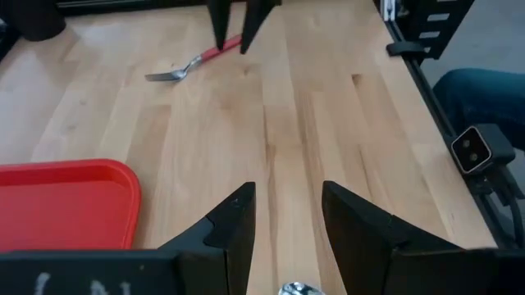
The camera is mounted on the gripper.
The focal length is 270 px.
lateral/vertical alignment correction for the fork located at x=198, y=61
Give it in centimeters. Answer in a sentence.
Move 12.4 cm left and 4.4 cm up to align with the fork located at x=198, y=61.
Robot, how far forward along the approach axis is the fork located at x=198, y=61 from your fingertips? Give it in centimeters. Tell me briefly.
That'd be 37.6 cm.
